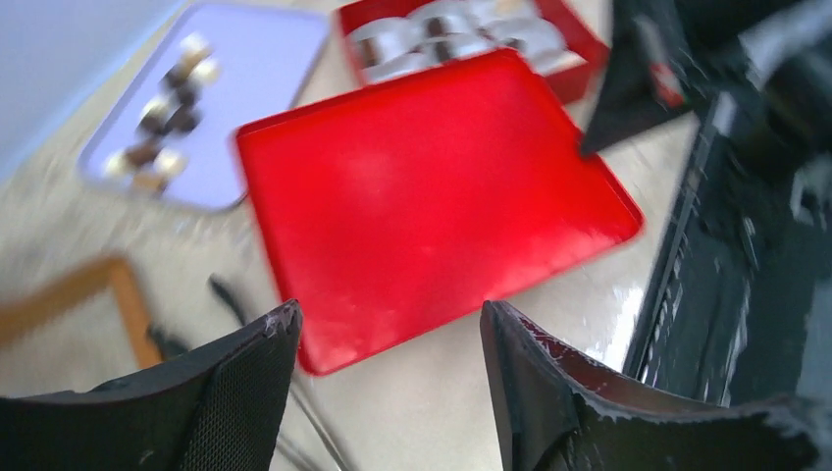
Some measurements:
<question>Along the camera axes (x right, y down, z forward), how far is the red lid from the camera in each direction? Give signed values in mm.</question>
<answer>[7, -28, 307]</answer>
